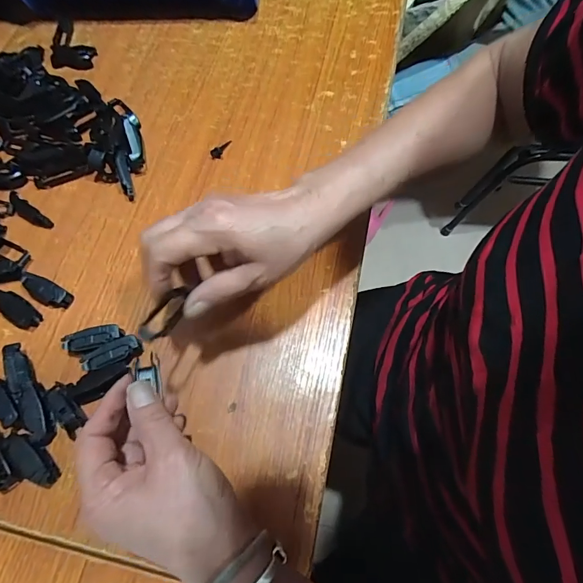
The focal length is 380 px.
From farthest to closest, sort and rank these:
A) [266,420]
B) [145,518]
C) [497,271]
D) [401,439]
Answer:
[401,439]
[266,420]
[497,271]
[145,518]

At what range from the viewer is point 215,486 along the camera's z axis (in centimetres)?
22.3

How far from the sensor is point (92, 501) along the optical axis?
21.5 cm

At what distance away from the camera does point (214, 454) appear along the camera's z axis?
0.308 m

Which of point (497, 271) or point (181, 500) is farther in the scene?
point (497, 271)

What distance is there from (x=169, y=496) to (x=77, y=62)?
52.0 cm

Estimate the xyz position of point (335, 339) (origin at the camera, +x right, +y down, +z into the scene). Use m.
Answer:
(0.039, 0.043, 0.347)

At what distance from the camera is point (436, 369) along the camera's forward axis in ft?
1.067

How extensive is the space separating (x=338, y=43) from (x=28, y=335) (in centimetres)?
47.5

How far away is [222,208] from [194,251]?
0.110 ft

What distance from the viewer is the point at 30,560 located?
0.283 m

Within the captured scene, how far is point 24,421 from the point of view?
0.306 meters

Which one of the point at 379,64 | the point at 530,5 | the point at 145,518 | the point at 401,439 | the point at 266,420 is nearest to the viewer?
the point at 145,518

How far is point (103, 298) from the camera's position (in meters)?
0.362

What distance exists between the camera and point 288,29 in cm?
49.3

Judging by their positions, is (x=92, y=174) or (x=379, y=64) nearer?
(x=92, y=174)

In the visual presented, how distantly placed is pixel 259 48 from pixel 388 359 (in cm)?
41.3

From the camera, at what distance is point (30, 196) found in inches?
15.96

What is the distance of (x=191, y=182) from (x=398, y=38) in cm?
32.4

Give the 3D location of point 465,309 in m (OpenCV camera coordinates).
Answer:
(0.119, 0.012, 0.264)

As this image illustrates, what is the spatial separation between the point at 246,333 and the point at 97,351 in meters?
0.127

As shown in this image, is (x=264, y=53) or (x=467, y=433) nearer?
(x=467, y=433)

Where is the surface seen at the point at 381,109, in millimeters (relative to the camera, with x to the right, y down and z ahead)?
(103, -209, 441)
